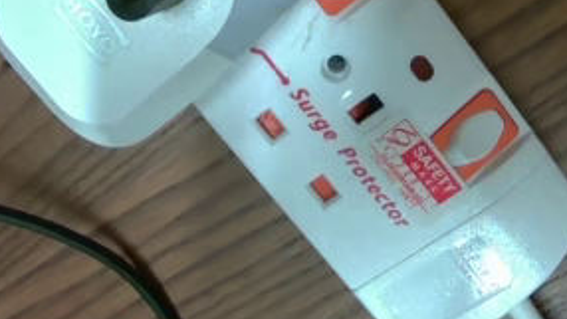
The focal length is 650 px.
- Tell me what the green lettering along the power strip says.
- The lettering is red, not green, and it reads "Surge Protector".
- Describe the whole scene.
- A power strip lies at an angle on a wood-grain surface, with a bulky plug or adapter at its upper left end. The strip has red printing, a safety mark label, small reddish indicator windows and a rocker switch. A thin cable curves across the lower left corner.
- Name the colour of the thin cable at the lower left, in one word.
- Black
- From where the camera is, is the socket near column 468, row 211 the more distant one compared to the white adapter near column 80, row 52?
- Yep
